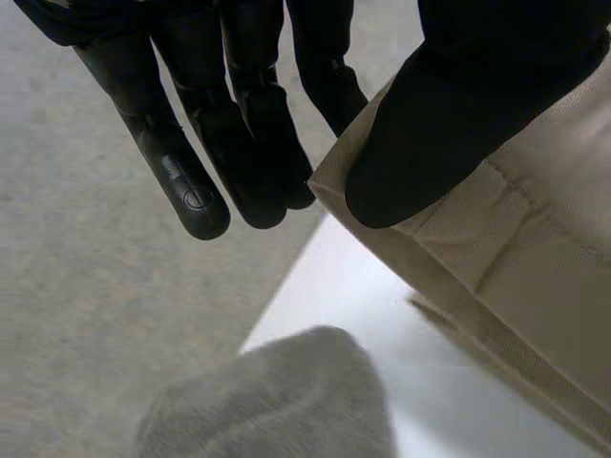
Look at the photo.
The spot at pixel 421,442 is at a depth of 0.231 metres.
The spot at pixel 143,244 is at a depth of 0.531 metres.
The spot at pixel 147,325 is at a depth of 0.539 metres.
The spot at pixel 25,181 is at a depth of 0.478 metres.
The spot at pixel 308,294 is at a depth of 0.494 metres.
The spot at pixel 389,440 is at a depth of 0.245 metres.
